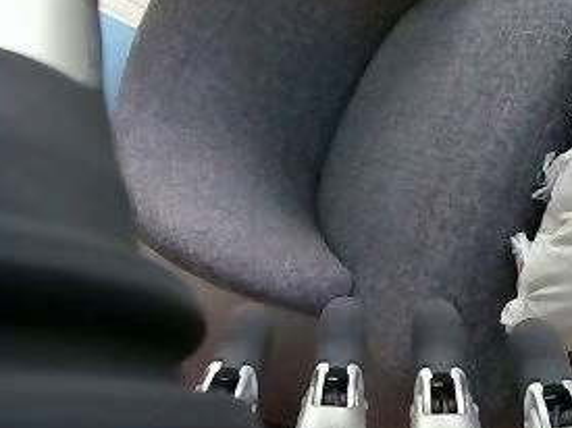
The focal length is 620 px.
(1) camera to the spot at (x=504, y=291) longer than camera to the spot at (x=419, y=171)? Yes or no?
Solution: No.
(2) camera to the spot at (x=508, y=231) longer than camera to the spot at (x=437, y=88)? Yes or no?
Solution: No.
(3) camera to the spot at (x=356, y=1) longer than camera to the spot at (x=417, y=185)? Yes or no?
Solution: Yes.
(4) Any idea how far the spot at (x=508, y=231) is from the spot at (x=504, y=291), in cm?
Solution: About 6.2 cm.
